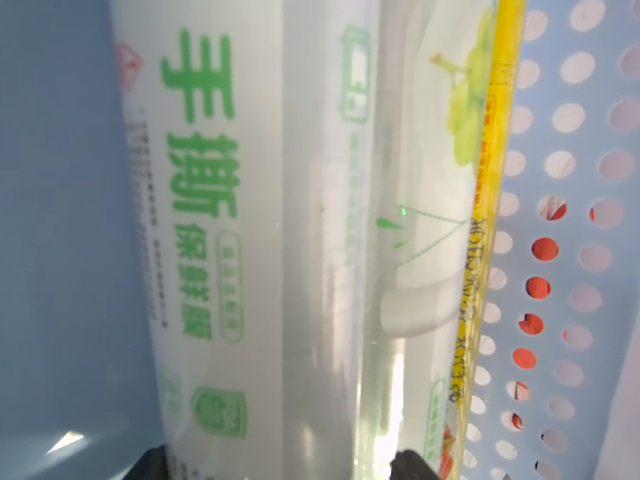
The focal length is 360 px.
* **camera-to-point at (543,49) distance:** 137 millimeters
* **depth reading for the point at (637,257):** 133 millimeters
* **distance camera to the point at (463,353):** 142 millimeters
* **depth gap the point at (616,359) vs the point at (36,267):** 70 millimeters
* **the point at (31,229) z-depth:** 68 millimeters
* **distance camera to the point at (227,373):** 61 millimeters
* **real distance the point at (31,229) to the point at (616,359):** 185 millimeters
